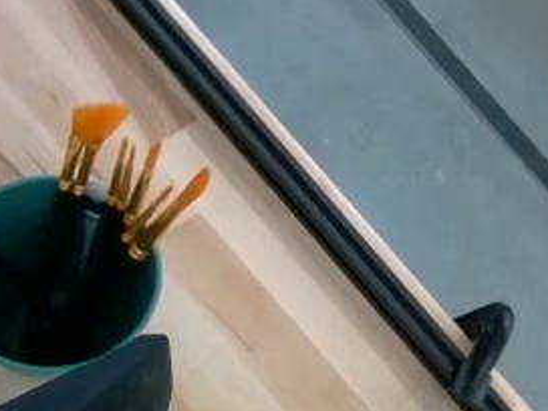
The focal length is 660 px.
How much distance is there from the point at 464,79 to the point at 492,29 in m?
0.235

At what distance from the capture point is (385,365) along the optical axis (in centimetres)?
44.2

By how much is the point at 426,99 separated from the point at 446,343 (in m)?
1.349

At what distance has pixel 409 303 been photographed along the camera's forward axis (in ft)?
1.470

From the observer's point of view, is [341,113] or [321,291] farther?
[341,113]

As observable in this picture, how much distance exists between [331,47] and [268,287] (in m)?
1.327

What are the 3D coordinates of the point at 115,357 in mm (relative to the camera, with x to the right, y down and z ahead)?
(-23, 22, 97)

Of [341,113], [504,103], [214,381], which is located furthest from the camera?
[504,103]

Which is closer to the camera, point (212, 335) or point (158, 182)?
point (212, 335)

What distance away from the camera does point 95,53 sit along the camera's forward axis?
0.476m

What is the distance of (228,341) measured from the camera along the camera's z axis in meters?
0.420

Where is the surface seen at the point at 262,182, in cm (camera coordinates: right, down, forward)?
(-0.7, -1.6, 47.5)

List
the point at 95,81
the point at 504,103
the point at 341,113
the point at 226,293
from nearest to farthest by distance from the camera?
the point at 226,293
the point at 95,81
the point at 341,113
the point at 504,103

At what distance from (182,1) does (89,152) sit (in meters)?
1.395

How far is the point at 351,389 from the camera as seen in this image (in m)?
0.428

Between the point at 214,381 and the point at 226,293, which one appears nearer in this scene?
the point at 214,381

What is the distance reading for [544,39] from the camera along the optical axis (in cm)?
195.0

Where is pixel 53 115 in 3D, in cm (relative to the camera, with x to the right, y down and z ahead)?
(-14.1, -5.7, 44.8)

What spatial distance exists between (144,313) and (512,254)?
4.804 feet

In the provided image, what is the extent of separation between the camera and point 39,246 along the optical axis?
12.59 inches

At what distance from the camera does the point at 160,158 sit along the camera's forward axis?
1.507ft

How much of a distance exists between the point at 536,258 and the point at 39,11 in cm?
143.5

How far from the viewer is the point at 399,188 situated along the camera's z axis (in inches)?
61.85
